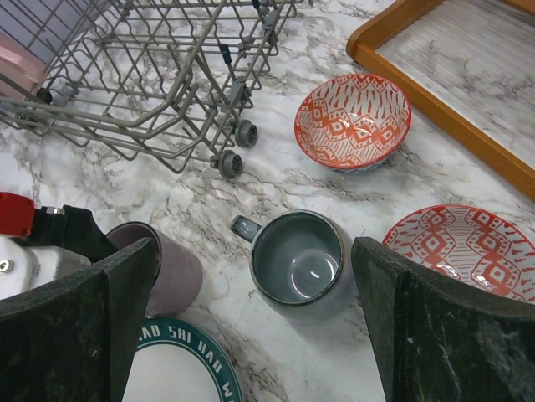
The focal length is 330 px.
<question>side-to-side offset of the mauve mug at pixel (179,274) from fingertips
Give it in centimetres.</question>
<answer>8.3 cm left.</answer>
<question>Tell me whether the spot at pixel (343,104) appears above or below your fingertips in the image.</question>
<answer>Above.</answer>
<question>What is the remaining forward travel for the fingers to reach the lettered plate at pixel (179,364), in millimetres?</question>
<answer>7 mm.</answer>
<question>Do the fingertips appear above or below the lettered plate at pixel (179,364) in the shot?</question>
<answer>Above.</answer>
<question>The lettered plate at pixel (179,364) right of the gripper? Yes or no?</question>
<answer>No.</answer>
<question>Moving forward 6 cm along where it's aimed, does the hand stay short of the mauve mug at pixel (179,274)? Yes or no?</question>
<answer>Yes.</answer>
